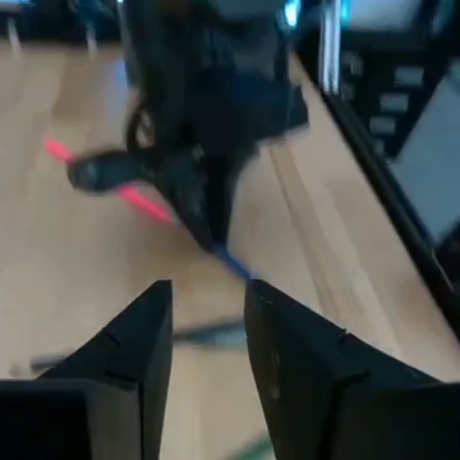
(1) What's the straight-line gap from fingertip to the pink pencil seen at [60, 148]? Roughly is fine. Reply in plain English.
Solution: About 345 millimeters straight-line.
